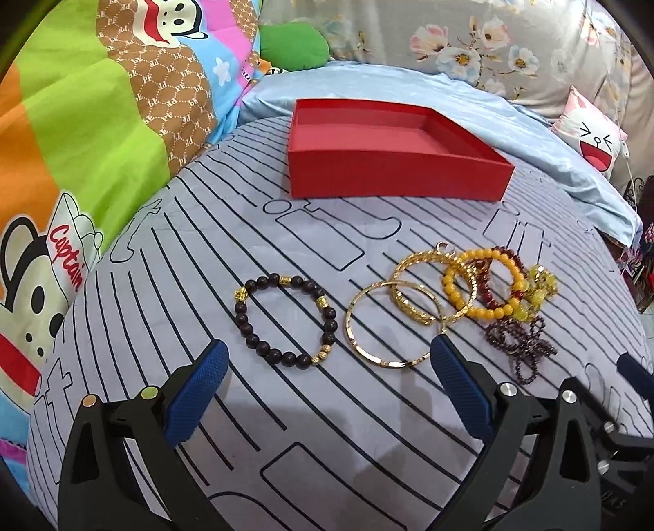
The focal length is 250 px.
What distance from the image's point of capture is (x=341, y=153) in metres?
0.20

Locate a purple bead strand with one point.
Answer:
(519,347)

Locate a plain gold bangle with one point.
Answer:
(393, 327)

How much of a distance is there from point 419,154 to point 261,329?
0.19m

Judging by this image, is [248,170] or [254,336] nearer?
[254,336]

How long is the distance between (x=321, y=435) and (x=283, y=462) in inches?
0.97

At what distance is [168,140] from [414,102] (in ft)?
1.55

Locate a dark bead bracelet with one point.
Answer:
[285, 321]

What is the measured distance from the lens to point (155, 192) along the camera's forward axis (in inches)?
9.86

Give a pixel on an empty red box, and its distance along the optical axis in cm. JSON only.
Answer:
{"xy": [393, 171], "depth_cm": 21.1}

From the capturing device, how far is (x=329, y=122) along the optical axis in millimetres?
379

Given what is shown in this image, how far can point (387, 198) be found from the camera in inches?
9.10

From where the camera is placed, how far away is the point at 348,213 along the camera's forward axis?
21.5 centimetres

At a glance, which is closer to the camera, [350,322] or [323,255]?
[350,322]

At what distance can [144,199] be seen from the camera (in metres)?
0.23

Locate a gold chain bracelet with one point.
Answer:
(425, 285)

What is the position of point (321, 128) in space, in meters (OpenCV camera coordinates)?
(-0.010, -0.220, 0.362)

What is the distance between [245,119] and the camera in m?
0.44

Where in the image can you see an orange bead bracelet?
(482,285)

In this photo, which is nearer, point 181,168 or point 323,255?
point 323,255

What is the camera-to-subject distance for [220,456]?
0.09m

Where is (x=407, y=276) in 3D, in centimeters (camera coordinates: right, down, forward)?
(5.7, 0.8, 17.2)

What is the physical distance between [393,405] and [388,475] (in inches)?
1.55
